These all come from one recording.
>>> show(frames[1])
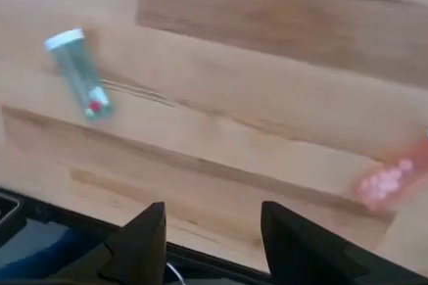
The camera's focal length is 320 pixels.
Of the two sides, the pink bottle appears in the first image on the right.
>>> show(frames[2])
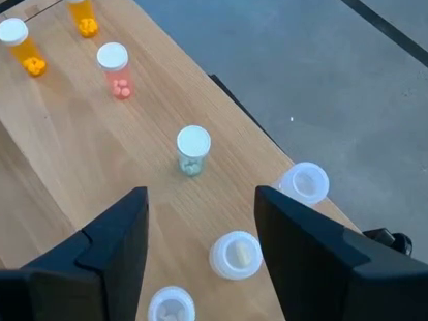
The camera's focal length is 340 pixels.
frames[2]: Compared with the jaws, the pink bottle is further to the left in the image.
